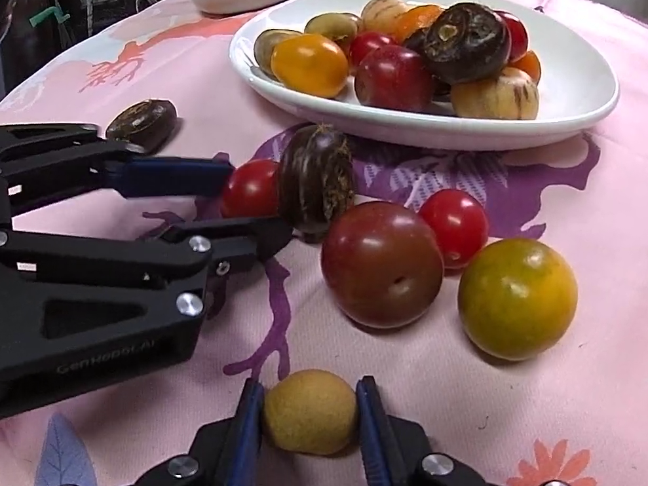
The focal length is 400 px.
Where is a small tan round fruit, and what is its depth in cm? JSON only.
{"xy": [310, 412], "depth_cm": 10.6}
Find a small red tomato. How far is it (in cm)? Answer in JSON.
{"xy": [455, 226], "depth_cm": 13.1}
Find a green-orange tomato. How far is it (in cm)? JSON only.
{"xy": [517, 297], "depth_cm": 10.5}
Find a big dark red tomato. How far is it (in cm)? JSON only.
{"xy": [381, 264], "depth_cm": 11.5}
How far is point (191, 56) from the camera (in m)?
0.290
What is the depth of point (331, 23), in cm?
19.7
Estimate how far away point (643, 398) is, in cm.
10.6
